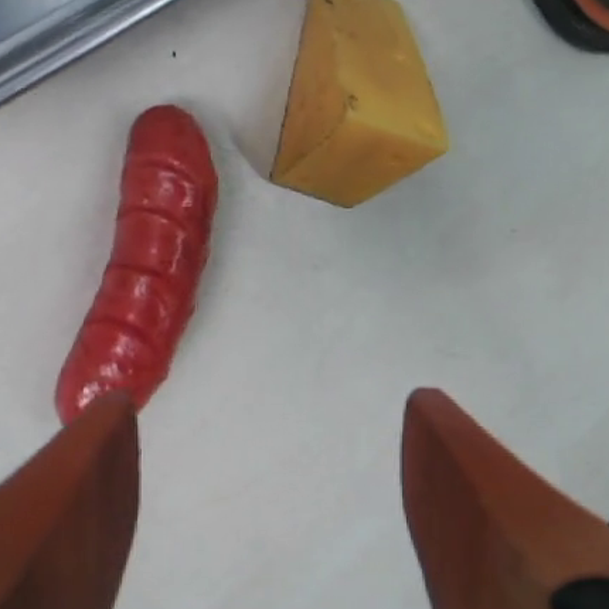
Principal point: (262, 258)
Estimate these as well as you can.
> Output the position of the yellow-orange cheese relative to the camera: x, y, z in millimetres, axes x right, y down, z forward.
(26, -45, 190)
> From the gripper camera's point of view, where exactly is the red sausage? Please answer with x, y, z in millimetres using the axes x right, y down, z forward.
(-30, 1, 185)
